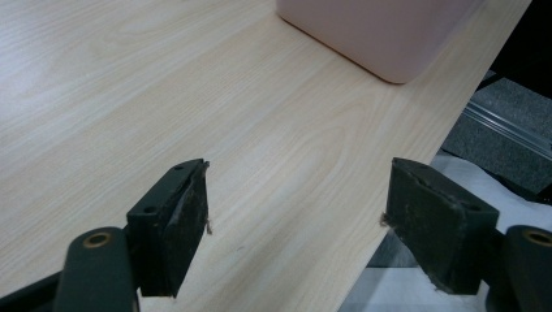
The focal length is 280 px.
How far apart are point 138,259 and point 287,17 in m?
0.247

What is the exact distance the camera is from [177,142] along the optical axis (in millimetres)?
186

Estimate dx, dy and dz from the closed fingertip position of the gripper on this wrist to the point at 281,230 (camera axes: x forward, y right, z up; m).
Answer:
(0.048, -0.006, -0.035)

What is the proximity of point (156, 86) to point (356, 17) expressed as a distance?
0.158 m

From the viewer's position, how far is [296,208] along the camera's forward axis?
17.0 cm

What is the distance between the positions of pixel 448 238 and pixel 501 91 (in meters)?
1.465

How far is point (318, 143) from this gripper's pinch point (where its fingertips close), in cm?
8.6

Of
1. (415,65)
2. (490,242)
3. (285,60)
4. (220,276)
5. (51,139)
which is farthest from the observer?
(285,60)

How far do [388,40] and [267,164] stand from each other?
0.128 metres

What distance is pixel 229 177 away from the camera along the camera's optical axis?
0.578 ft

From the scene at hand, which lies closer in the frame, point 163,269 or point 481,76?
point 163,269

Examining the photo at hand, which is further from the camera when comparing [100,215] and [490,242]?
[100,215]

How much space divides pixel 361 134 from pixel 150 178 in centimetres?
14.4

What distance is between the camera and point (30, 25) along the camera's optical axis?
0.233 metres

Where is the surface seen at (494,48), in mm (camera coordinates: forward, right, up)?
(273, 213, 105)

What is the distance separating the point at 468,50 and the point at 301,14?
165mm

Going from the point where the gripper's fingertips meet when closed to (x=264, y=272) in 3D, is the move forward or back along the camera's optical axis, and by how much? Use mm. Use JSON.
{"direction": "forward", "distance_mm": 36}

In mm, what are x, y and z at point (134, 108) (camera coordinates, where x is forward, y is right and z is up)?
(197, -99, 34)

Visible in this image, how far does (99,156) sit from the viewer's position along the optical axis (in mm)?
175

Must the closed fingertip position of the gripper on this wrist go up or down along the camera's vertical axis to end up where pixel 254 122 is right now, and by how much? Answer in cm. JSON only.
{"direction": "up", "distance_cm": 3.1}

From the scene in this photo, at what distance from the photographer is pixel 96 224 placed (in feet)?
0.505

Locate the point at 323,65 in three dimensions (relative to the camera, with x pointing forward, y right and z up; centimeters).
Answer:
(23.8, 4.0, 7.7)

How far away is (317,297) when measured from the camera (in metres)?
0.145

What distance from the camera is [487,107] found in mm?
1132

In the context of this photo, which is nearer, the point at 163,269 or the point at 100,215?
the point at 163,269

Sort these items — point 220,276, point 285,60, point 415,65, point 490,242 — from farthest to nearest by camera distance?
point 285,60, point 415,65, point 220,276, point 490,242

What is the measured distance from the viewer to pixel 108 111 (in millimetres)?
194
